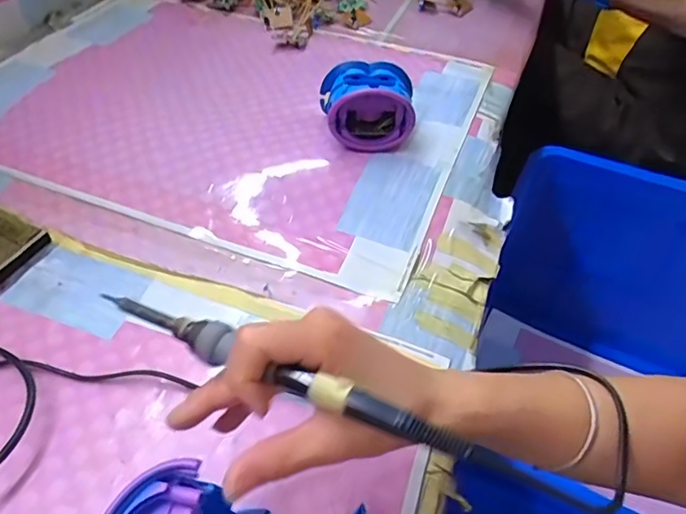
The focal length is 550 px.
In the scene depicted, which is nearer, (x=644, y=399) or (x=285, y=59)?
(x=644, y=399)

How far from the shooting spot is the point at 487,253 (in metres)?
0.49

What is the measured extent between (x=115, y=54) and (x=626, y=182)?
684 mm

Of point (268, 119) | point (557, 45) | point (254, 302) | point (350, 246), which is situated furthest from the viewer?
point (557, 45)

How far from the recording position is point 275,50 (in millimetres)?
692

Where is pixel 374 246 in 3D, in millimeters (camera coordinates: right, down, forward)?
(28, -10, 481)

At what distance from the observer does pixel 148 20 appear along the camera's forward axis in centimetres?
73.6

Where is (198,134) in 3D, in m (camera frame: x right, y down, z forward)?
(-0.150, -0.127, 0.562)

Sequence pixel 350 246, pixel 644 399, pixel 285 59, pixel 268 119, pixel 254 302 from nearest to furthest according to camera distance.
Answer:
pixel 644 399
pixel 254 302
pixel 350 246
pixel 268 119
pixel 285 59

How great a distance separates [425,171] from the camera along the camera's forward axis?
20.96 inches

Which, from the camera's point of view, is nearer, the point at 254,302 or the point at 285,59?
the point at 254,302

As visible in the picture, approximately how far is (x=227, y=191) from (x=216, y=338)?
25.8 cm

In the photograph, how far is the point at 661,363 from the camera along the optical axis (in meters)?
0.93

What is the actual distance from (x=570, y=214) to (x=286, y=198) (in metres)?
0.49

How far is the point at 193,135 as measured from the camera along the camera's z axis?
562mm

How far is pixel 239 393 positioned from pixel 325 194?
0.953 ft

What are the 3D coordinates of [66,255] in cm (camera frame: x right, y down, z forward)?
(-23.7, -0.1, 46.0)

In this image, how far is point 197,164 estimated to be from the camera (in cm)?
53.2

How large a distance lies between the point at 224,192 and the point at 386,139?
16.7 centimetres

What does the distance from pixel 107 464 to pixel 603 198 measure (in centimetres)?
70.2

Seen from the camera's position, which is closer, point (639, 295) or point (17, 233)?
point (17, 233)

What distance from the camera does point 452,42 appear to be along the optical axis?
812mm

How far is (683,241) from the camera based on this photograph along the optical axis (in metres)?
0.79
